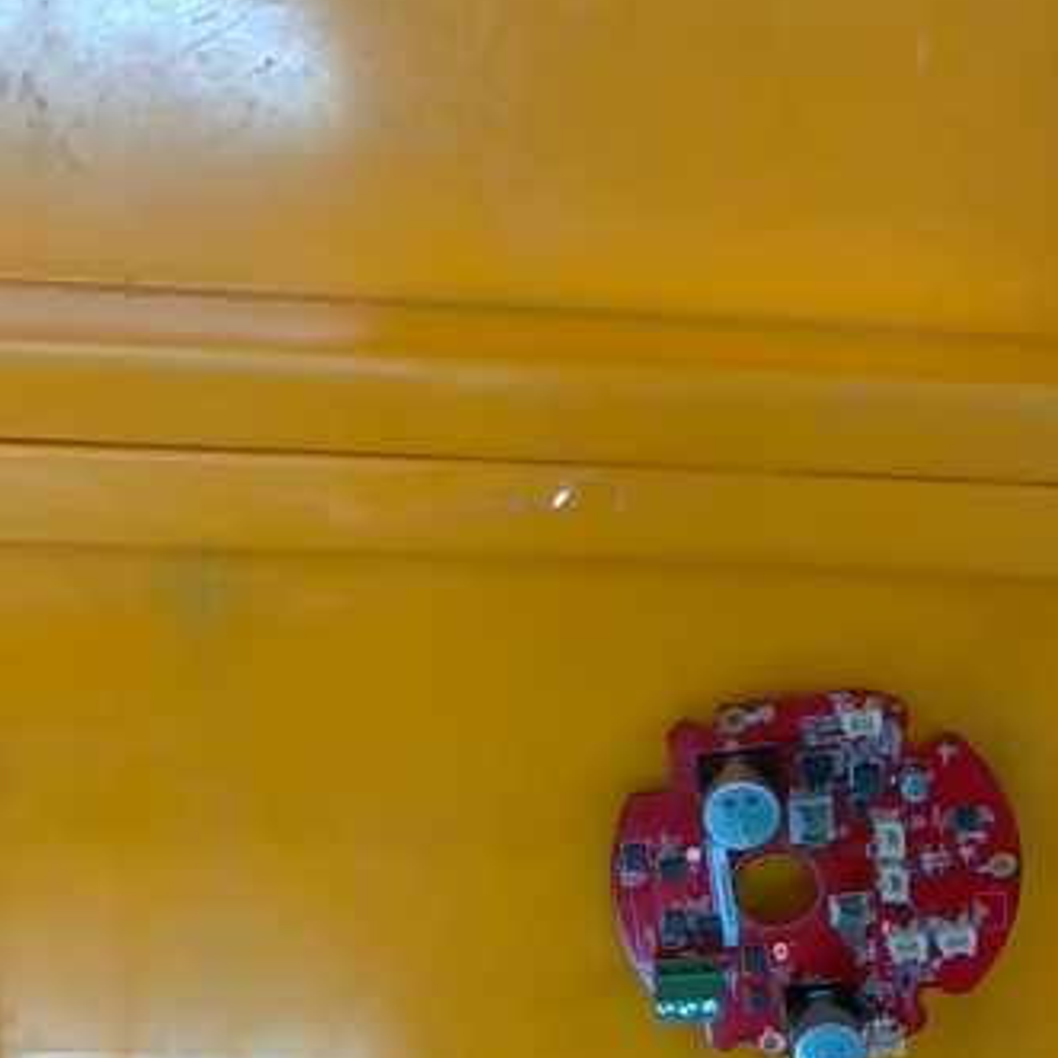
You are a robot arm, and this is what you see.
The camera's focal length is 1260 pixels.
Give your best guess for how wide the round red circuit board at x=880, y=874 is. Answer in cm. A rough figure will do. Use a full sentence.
A gripper closing on the round red circuit board at x=880, y=874 needs an opening of about 9 cm.
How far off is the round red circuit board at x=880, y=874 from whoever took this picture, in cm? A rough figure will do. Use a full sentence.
In this image, the depth of the round red circuit board at x=880, y=874 is roughly 28 cm.
